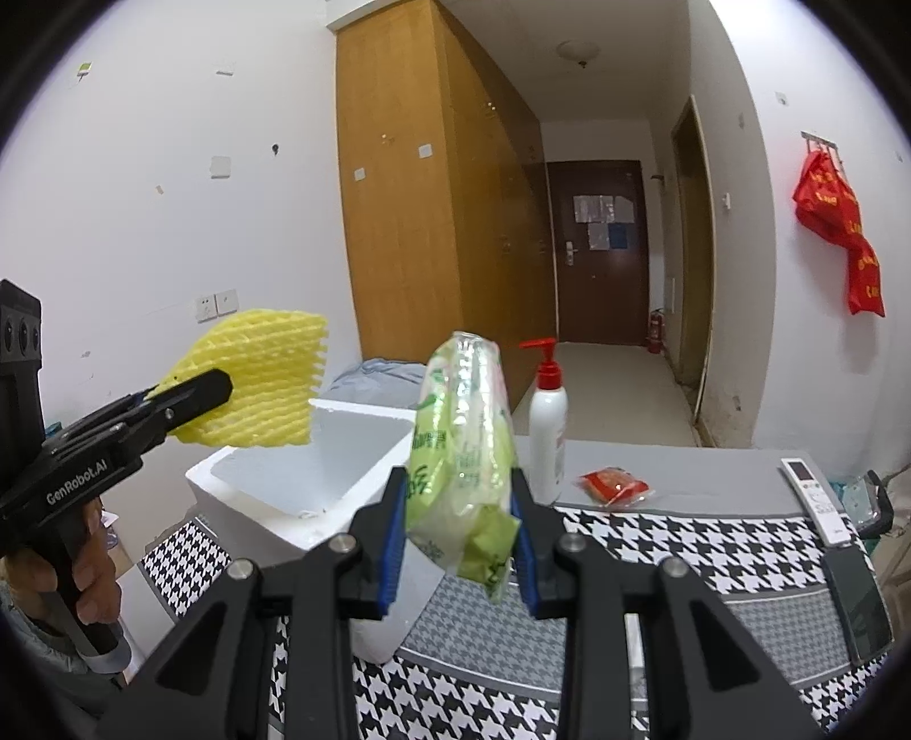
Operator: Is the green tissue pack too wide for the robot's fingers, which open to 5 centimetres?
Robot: no
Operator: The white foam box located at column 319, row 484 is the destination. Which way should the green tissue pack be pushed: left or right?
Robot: left
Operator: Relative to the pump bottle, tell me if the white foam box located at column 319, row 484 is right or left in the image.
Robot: left
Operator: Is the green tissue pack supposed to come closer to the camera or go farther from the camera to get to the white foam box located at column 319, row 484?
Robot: farther
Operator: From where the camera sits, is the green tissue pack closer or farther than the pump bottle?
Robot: closer
